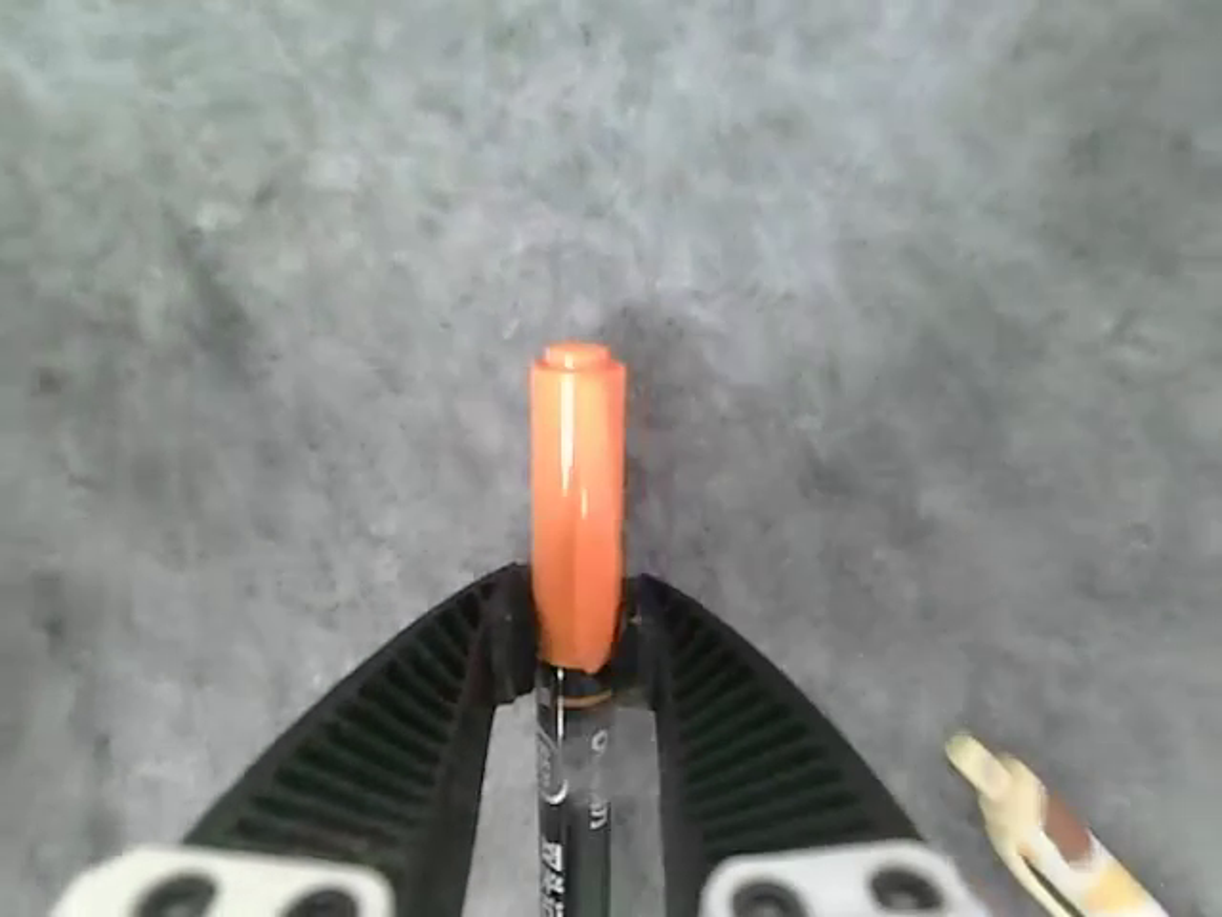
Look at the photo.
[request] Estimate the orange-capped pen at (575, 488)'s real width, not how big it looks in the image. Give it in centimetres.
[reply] 1.2 centimetres.
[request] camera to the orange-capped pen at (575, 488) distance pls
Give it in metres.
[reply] 0.107 metres.
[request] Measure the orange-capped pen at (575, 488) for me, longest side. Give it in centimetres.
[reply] 4.3 centimetres.
